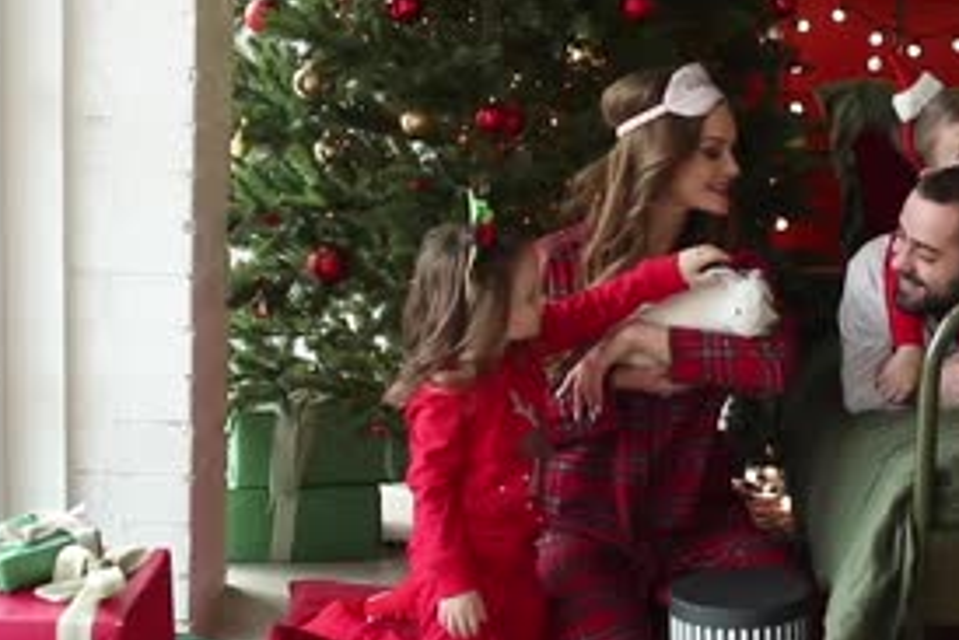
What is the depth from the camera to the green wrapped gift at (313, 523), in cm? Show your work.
Opposite edges: (227, 527), (382, 522)
Physical size parallel to the image plane ≈ 36.0 cm
Apparent size = √((382 − 227)² + (527 − 522)²) = 155 px
Focal length ≈ 1970 px
Depth = focal length × physical size / apparent size = 1970 × 36.0 / 155 = 457.5 cm
